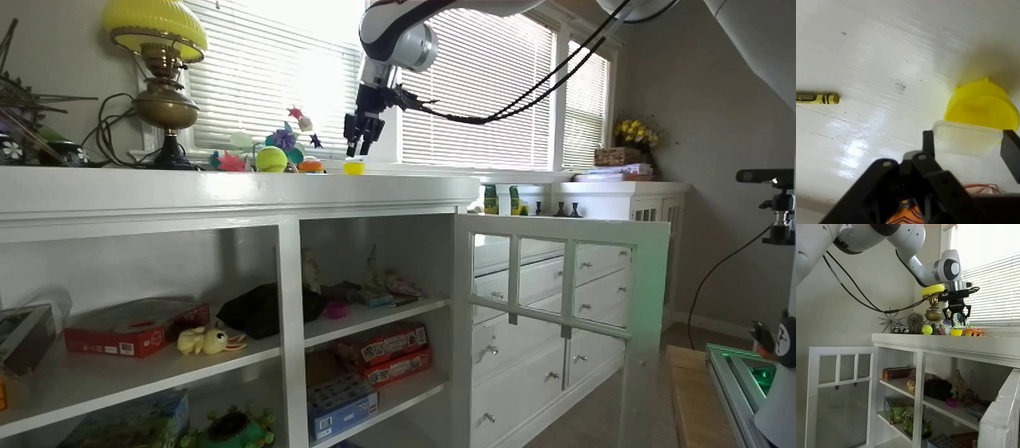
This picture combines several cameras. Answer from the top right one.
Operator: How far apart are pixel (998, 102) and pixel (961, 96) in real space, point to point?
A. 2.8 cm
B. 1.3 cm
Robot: A. 2.8 cm
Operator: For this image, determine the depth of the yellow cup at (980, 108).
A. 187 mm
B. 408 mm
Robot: A. 187 mm
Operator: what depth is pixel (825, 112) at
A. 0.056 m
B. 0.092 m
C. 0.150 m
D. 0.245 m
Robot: D. 0.245 m
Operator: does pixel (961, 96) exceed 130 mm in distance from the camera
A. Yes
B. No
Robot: A. Yes
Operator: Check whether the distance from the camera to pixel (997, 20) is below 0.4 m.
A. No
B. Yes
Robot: B. Yes
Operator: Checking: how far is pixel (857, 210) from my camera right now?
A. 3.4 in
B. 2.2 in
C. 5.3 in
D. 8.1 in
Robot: A. 3.4 in
